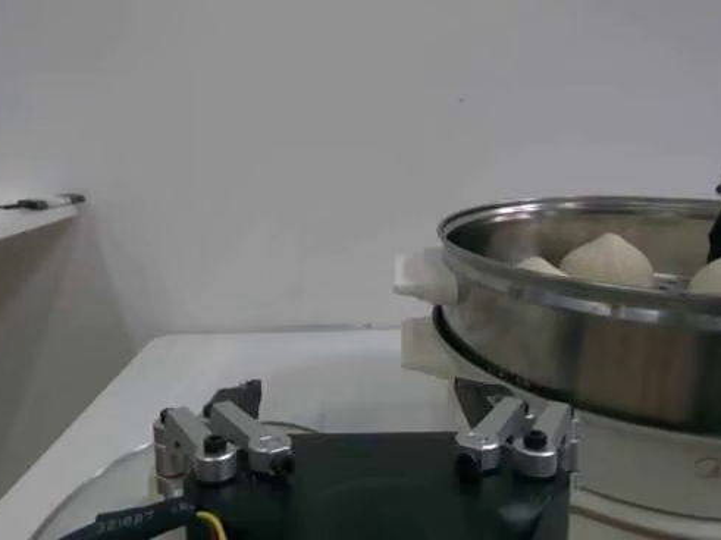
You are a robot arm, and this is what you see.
Q1. What's the z-distance of the point at (72,496) from the camera?
A1. 41 cm

Q2. Tell me the distance from the viewpoint to the point at (395,81).
A2. 64 cm

Q3. Work out how far the point at (403,505) is from the point at (72,496).
A3. 41 cm

Q4. What depth would a depth sensor at the camera report for the point at (124,266)?
A4. 71 cm

Q5. please estimate depth for the point at (285,320)
A5. 74 cm

